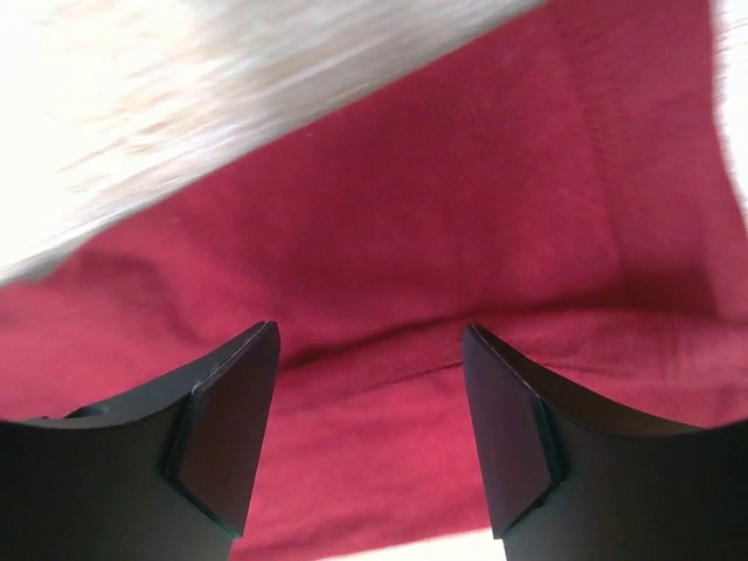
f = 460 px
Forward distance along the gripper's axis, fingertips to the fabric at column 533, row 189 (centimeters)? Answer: 2.8cm
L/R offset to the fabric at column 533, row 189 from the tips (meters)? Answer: right 0.051m
